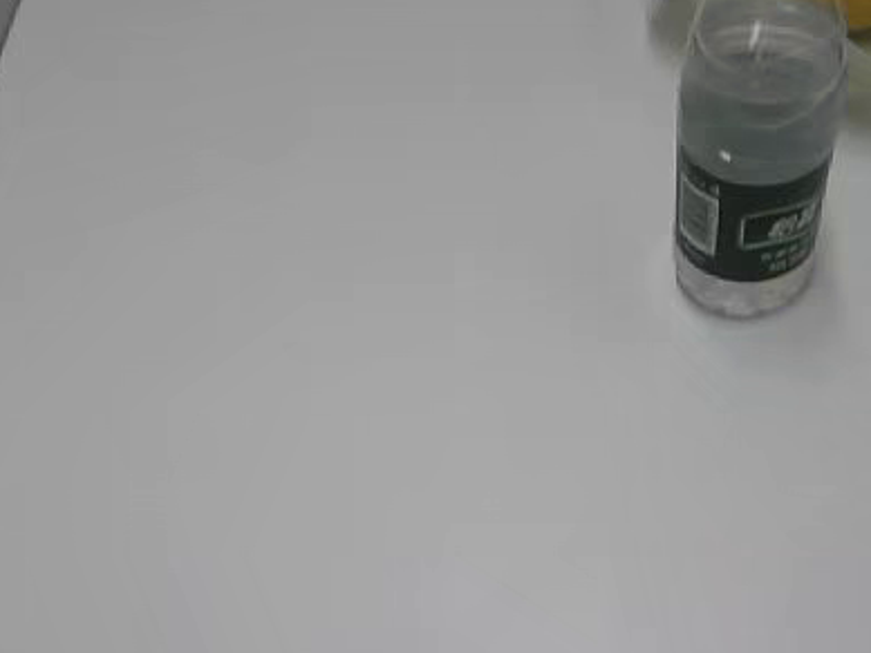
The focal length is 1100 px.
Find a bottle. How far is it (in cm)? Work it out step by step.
Position in the image: (764, 68)
Endpoints: (680, 140), (828, 165)
Size in pixels = sqrt((828 - 680)^2 + (165 - 140)^2) = 150 px
True size ≈ 5.4 cm
Depth = focal length * true size / size in pixels = 1100 * 5.4 / 150 = 39.6 cm
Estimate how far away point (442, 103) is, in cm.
53.5
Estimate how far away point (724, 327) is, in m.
0.458
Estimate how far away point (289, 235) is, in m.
0.495
